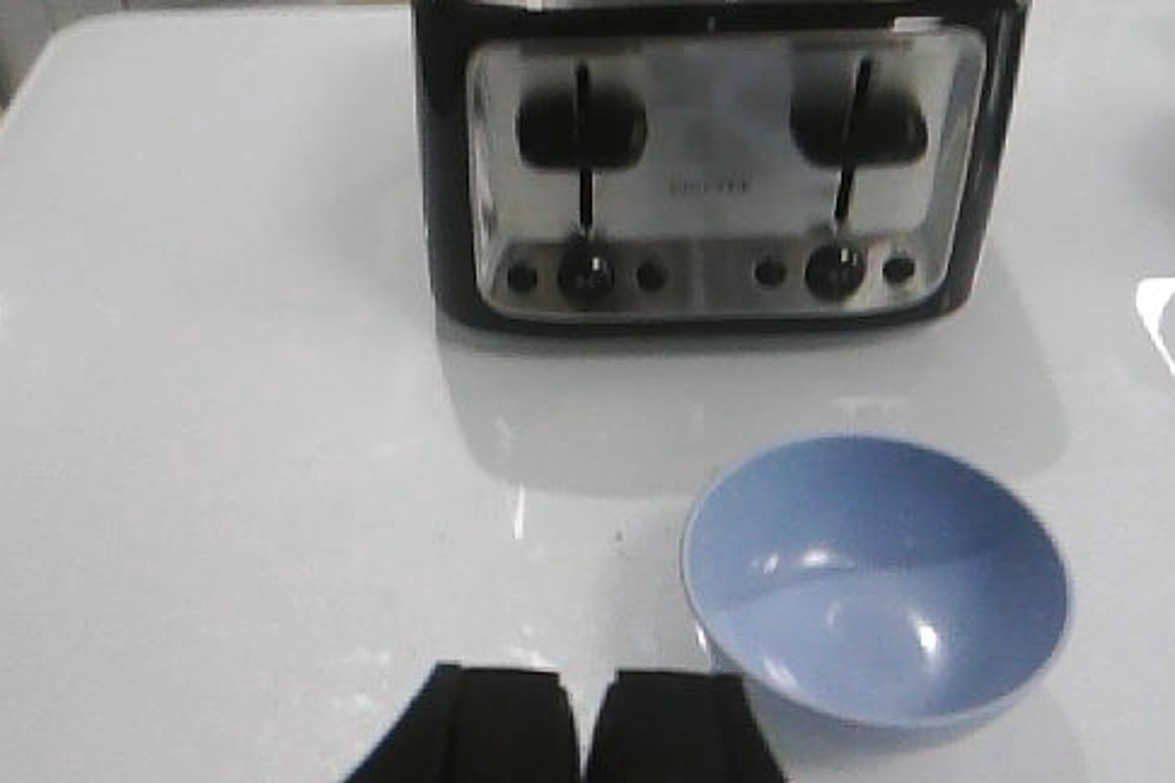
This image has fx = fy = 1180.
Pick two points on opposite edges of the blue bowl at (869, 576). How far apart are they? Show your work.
Real span ≈ 13.2 cm
Edge pixels: (691, 520), (1060, 643)
Span in the image = √((1060 - 691)² + (643 - 520)²) = 389 px
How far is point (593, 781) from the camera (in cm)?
10.1
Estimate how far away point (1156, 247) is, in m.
0.626
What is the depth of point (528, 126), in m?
0.490
